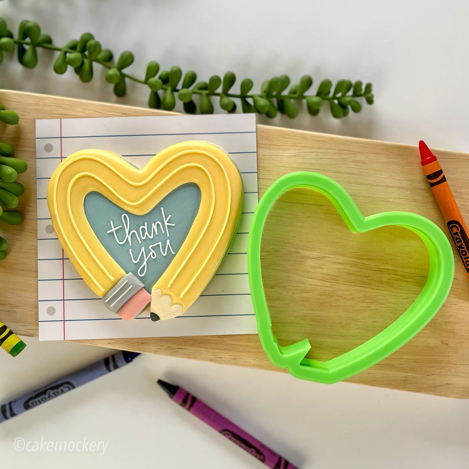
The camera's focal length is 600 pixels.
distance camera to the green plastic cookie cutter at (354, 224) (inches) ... 9.4
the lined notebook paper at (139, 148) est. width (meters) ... 0.091
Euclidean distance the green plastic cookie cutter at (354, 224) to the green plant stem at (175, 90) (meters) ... 0.097
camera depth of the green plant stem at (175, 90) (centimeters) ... 26.1
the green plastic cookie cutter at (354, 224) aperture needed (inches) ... 3.1
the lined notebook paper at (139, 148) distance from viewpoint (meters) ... 0.252
